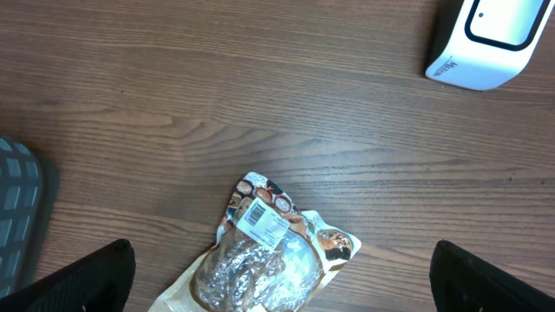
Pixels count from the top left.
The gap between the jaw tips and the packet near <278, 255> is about 0.224m.
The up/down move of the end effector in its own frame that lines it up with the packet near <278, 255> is 0.159m down.
